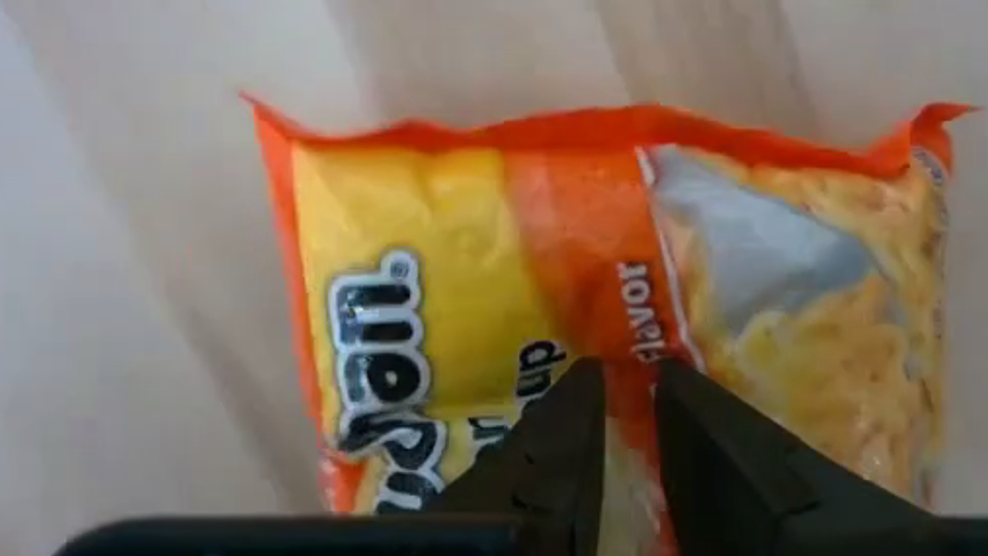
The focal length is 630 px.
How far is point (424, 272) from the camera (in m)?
0.094
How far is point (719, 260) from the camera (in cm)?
9.9
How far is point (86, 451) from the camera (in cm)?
11.6
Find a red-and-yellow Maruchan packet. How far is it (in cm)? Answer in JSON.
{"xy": [637, 233], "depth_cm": 9.7}
